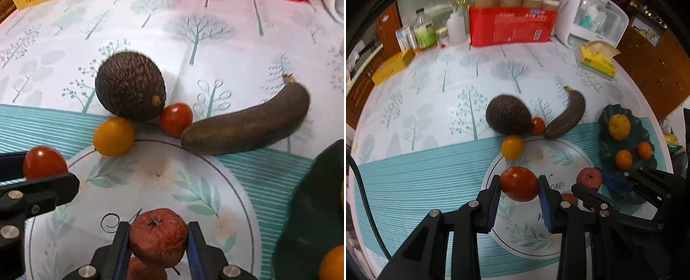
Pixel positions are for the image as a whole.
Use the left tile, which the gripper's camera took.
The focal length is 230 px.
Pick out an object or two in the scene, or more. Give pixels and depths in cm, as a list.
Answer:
- wrinkled red fruit [158, 240]: 9.1 cm
- yellow tomato [114, 137]: 17.8 cm
- blackened banana [245, 126]: 16.7 cm
- small tomato [175, 118]: 18.7 cm
- avocado [131, 84]: 17.0 cm

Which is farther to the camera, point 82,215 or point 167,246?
point 82,215

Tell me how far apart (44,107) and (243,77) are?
230mm

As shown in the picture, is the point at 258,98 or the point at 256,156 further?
the point at 258,98

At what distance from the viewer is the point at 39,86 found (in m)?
0.26

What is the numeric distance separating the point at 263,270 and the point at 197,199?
7.8 cm

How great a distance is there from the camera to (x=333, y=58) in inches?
10.07

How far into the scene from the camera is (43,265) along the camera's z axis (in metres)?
0.15

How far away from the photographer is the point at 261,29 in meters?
0.29

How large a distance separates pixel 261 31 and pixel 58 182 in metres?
0.31

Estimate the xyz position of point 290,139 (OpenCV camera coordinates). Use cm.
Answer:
(11.2, -0.4, 19.5)

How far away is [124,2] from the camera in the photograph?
0.35m

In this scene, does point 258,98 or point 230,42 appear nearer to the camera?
point 258,98

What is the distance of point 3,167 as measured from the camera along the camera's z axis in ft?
0.36

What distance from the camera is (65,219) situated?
0.558ft

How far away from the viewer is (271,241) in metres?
0.15

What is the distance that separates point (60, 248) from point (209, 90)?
0.20m

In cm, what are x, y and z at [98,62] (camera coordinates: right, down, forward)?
(-9.1, -10.1, 26.6)
